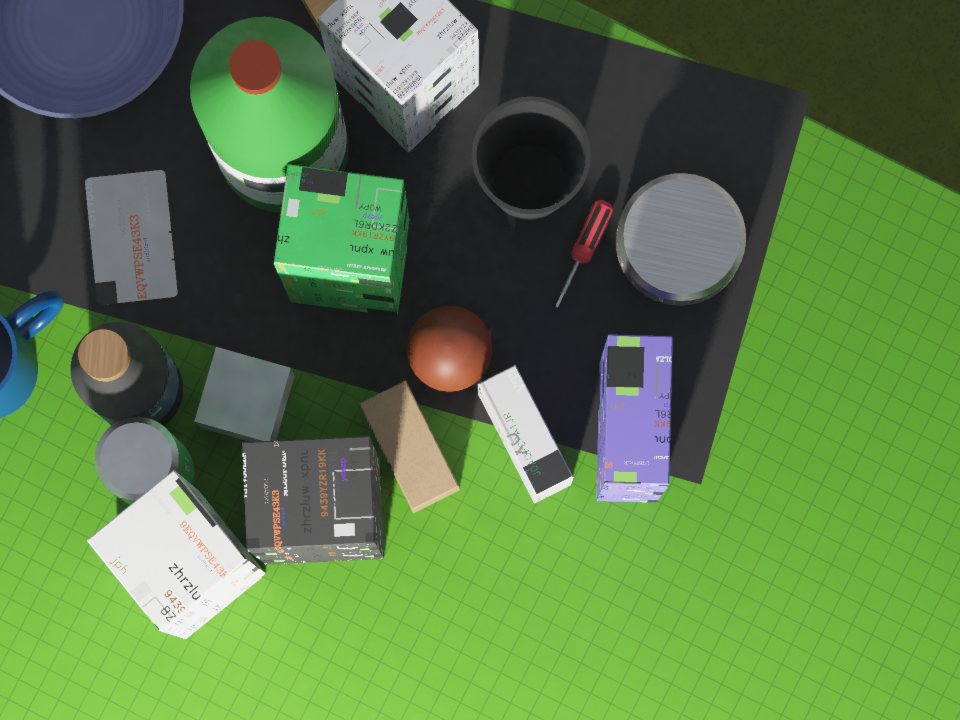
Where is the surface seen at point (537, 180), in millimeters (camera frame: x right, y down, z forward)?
(38, -120, 2495)

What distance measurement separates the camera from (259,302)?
2.492 metres

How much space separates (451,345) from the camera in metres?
2.432

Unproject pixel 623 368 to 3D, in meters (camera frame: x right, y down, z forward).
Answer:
(0.089, 0.005, 2.308)

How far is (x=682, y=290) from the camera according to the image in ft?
8.060

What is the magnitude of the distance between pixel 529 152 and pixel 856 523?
1.080 feet

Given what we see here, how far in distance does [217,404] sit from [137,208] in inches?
6.14

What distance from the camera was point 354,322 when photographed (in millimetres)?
2490

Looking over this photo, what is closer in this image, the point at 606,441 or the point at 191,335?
the point at 606,441

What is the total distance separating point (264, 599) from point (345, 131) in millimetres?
314

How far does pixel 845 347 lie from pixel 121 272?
48.5 cm

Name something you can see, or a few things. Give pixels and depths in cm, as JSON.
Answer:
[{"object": "card", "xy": [131, 237], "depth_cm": 249.5}, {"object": "can", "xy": [139, 457], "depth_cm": 234.7}]

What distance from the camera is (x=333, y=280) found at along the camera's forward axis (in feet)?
7.654

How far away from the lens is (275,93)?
2.218 m

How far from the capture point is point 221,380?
7.991 ft

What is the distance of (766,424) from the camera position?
97.76 inches

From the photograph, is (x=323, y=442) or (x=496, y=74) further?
(x=496, y=74)
